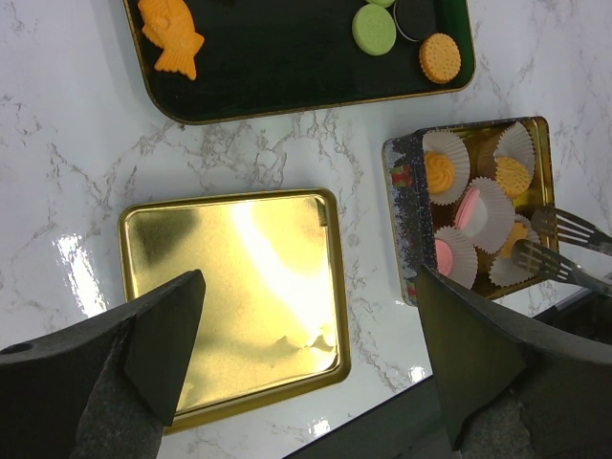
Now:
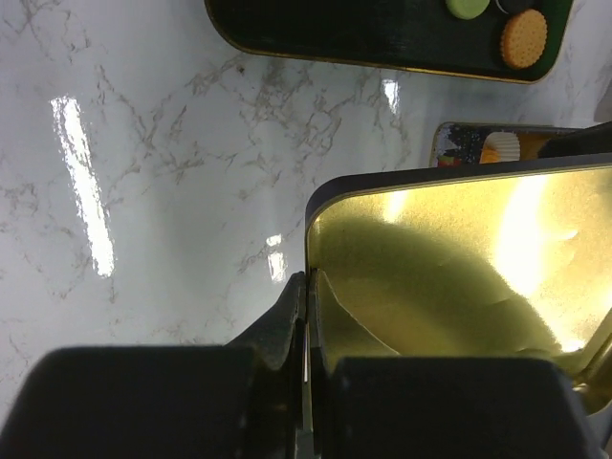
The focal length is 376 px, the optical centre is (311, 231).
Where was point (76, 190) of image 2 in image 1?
[39, 262]
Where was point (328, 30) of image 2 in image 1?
[254, 79]
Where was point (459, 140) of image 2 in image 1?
[402, 148]
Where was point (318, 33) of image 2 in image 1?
[246, 84]
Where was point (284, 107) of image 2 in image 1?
[229, 152]
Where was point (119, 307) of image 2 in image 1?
hidden
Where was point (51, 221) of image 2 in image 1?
[17, 296]
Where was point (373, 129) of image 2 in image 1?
[320, 157]
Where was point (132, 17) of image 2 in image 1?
[76, 99]
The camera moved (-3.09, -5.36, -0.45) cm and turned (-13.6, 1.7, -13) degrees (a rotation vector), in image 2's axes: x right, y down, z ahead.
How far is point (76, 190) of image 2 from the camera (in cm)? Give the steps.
Same point in image 1: (39, 262)
Lens distortion: small
With the camera's turn undone = (39, 262) rotated by (13.6, -1.7, 13) degrees = (24, 106)
Disparity in y = 106 − 190 = -84 px
Pixels from centre = 106 − 231 = -125 px
Depth = (focal length × move down − pixels from centre × move ahead) / disparity = (376 × (-5.36) − (-125) × (-0.45)) / (-84) = (-2015.36 − 56.25) / (-84) = -2071.61 / (-84) = 24.7 cm
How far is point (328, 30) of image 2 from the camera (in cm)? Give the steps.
Same point in image 1: (254, 79)
Lens distortion: small
With the camera's turn undone = (254, 79) rotated by (13.6, -1.7, 13) degrees = (286, -51)
Disparity in y = -51 − 30 = -81 px
Pixels from centre = -51 − 231 = -282 px
Depth = (focal length × move down − pixels from centre × move ahead) / disparity = (376 × (-5.36) − (-282) × (-0.45)) / (-81) = (-2015.36 − 126.9) / (-81) = -2142.26 / (-81) = 26.4 cm
